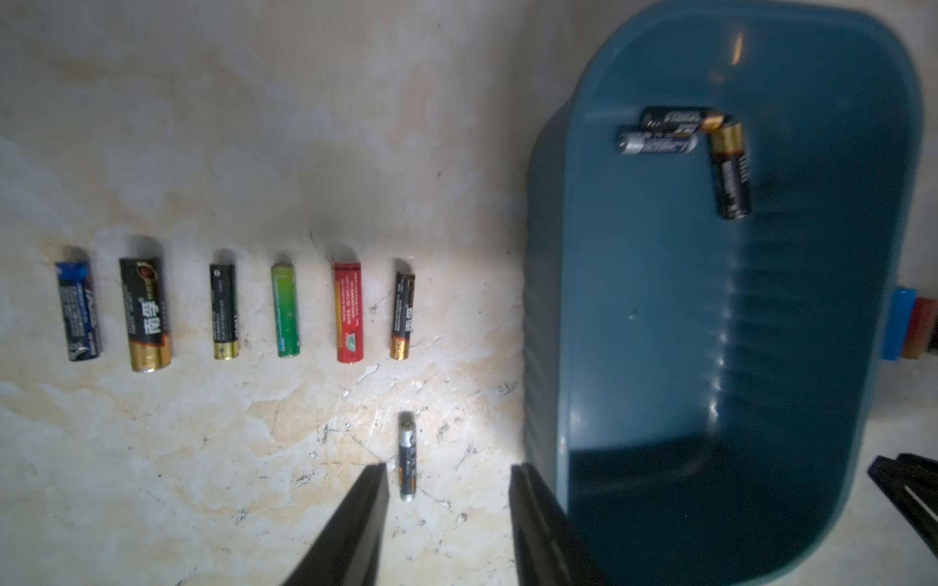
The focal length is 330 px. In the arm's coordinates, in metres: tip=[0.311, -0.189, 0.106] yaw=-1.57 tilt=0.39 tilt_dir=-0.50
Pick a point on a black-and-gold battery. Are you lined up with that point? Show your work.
Black-and-gold battery: pixel (220, 271)
Spot straight below the gripper: (426, 367)
Offset right in the picture: about -0.095 m
Offset up in the picture: about 0.052 m
Picture right, in the arm's axes = (cos(yaw), sin(yaw)) = (cos(-1.57), sin(-1.57)) = (0.001, -1.000)
Picture up, in the arm's axes = (-sin(yaw), cos(yaw)) = (1.000, 0.001)
Move = offset right * picture right + offset up * picture up = -0.095 * (0.001, -1.000) + 0.052 * (1.000, 0.001) = (0.052, 0.095) m
Goal = tip + move = (0.311, -0.189) + (0.052, 0.095) = (0.363, -0.094) m
Length of the move = sqrt(0.052^2 + 0.095^2) = 0.108 m
Lined up (within 0.02 m)? 0.108 >= 0.02, so no
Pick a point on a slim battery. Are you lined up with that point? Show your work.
Slim battery: pixel (76, 296)
Spot straight below the gripper: (426, 367)
Offset right in the picture: about -0.154 m
Offset up in the picture: about 0.043 m
Picture right, in the arm's axes = (cos(yaw), sin(yaw)) = (cos(-1.57), sin(-1.57)) = (0.001, -1.000)
Picture up, in the arm's axes = (-sin(yaw), cos(yaw)) = (1.000, 0.001)
Move = offset right * picture right + offset up * picture up = -0.154 * (0.001, -1.000) + 0.043 * (1.000, 0.001) = (0.043, 0.154) m
Goal = tip + move = (0.311, -0.189) + (0.043, 0.154) = (0.354, -0.035) m
Length of the move = sqrt(0.043^2 + 0.154^2) = 0.160 m
Lined up (within 0.02 m)? 0.160 >= 0.02, so no
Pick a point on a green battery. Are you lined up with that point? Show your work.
Green battery: pixel (281, 271)
Spot straight below the gripper: (426, 367)
Offset right in the picture: about -0.069 m
Offset up in the picture: about 0.052 m
Picture right, in the arm's axes = (cos(yaw), sin(yaw)) = (cos(-1.57), sin(-1.57)) = (0.001, -1.000)
Picture up, in the arm's axes = (-sin(yaw), cos(yaw)) = (1.000, 0.001)
Move = offset right * picture right + offset up * picture up = -0.069 * (0.001, -1.000) + 0.052 * (1.000, 0.001) = (0.052, 0.069) m
Goal = tip + move = (0.311, -0.189) + (0.052, 0.069) = (0.363, -0.120) m
Length of the move = sqrt(0.052^2 + 0.069^2) = 0.086 m
Lined up (within 0.02 m)? 0.086 >= 0.02, so no
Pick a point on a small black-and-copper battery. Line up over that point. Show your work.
Small black-and-copper battery: pixel (402, 326)
Spot straight below the gripper: (426, 367)
Offset right in the picture: about -0.014 m
Offset up in the picture: about 0.025 m
Picture right, in the arm's axes = (cos(yaw), sin(yaw)) = (cos(-1.57), sin(-1.57)) = (0.001, -1.000)
Picture up, in the arm's axes = (-sin(yaw), cos(yaw)) = (1.000, 0.001)
Move = offset right * picture right + offset up * picture up = -0.014 * (0.001, -1.000) + 0.025 * (1.000, 0.001) = (0.025, 0.014) m
Goal = tip + move = (0.311, -0.189) + (0.025, 0.014) = (0.336, -0.175) m
Length of the move = sqrt(0.025^2 + 0.014^2) = 0.029 m
Already lined up (within 0.02 m)? 0.029 >= 0.02, so no
